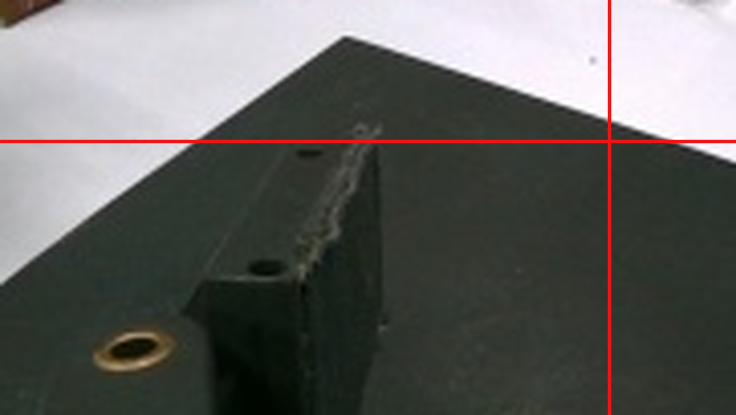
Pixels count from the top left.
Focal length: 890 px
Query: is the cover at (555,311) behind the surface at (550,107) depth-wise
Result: No.
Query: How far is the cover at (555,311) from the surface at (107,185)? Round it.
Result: Around 6 in.
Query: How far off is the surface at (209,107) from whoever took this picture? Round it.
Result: Around 11 in.
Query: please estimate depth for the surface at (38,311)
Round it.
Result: Around 7 in.
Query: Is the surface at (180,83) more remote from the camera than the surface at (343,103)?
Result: Yes.
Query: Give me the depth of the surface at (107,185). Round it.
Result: Around 10 in.
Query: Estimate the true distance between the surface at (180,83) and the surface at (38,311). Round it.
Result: Around 5 in.
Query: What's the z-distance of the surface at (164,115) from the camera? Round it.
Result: Around 11 in.
